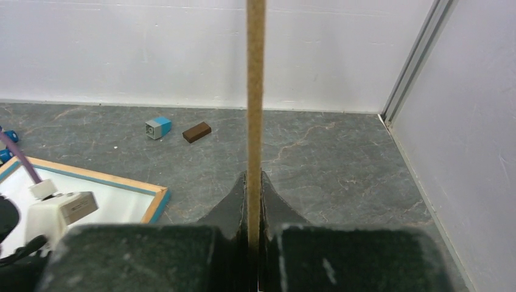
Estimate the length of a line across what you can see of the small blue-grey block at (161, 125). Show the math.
Physical size: about 5.9 cm
Edge pixels: (146, 132), (171, 122)
Size in pixels = sqrt((171 - 146)^2 + (132 - 122)^2) = 27 px
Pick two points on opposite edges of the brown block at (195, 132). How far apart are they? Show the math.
Physical size: about 6.0 cm
Edge pixels: (185, 138), (208, 126)
Size in pixels = sqrt((208 - 185)^2 + (138 - 126)^2) = 26 px
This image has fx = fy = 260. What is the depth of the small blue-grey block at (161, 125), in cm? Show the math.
Depth = focal length * physical size / size in pixels = 260 * 5.9 / 27 = 56.8 cm
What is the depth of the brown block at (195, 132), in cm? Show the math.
Depth = focal length * physical size / size in pixels = 260 * 6.0 / 26 = 60.0 cm
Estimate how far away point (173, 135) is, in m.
0.606
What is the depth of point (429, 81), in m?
0.560
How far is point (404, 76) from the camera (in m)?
0.625
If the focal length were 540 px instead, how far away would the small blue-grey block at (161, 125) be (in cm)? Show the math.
Depth = focal length * physical size / size in pixels = 540 * 5.9 / 27 = 118.0 cm
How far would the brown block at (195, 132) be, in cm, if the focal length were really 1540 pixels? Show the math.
Depth = focal length * physical size / size in pixels = 1540 * 6.0 / 26 = 355.4 cm
